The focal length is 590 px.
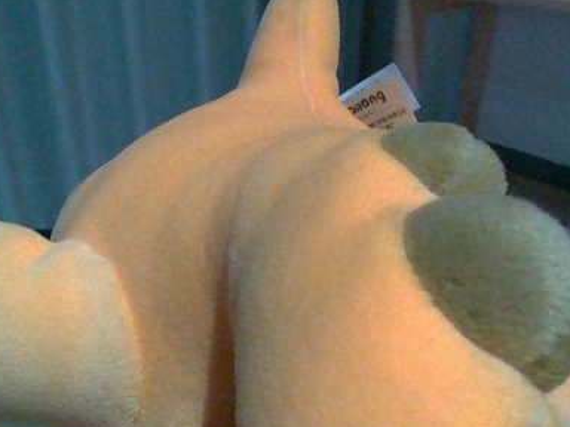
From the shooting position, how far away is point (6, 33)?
3.172ft

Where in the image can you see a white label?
(382, 97)

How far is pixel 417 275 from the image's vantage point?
65 mm

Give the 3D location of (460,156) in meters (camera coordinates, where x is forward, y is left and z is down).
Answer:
(0.079, -0.023, -0.007)

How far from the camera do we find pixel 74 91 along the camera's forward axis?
3.424 ft

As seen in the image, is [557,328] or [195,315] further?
[195,315]

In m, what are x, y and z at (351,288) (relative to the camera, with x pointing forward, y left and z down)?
(0.064, -0.007, 0.008)

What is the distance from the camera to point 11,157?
1.038m

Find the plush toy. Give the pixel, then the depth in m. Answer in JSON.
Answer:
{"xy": [294, 301], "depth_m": 0.069}

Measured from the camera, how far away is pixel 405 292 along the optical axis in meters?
0.061

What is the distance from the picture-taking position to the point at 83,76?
1.043 meters

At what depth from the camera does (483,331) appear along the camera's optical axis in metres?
0.059

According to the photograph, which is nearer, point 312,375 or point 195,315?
point 312,375

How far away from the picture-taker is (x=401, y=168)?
0.078 metres

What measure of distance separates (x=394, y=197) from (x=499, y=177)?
0.019 metres

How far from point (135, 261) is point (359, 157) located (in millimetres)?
57

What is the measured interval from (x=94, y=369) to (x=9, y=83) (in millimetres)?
1014

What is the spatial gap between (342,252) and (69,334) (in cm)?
6.7

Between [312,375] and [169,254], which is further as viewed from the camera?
[169,254]
